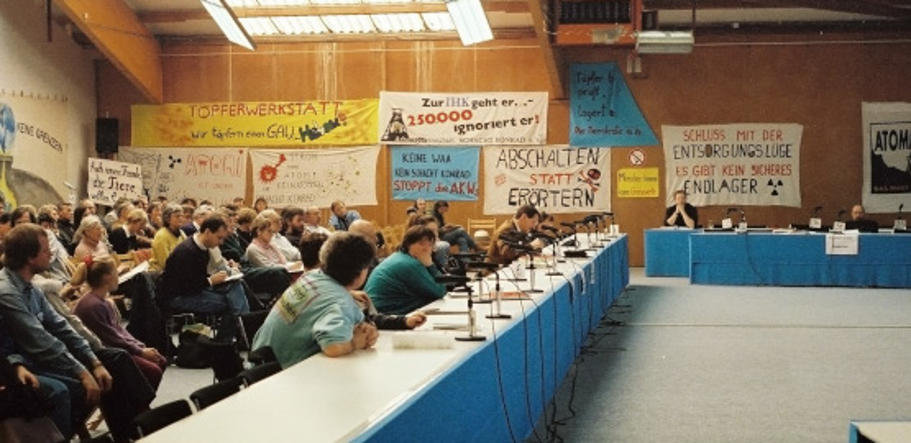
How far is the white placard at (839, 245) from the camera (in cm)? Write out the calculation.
Edge pixels: (824, 244), (858, 244)
Real span ~ 40.8 cm
Span in pixels = 858 - 824 = 34 px
Focal length ~ 1110 px
Distance = focal length * real span / span in pixels = 1110 * 40.8 / 34 = 1332.0 cm
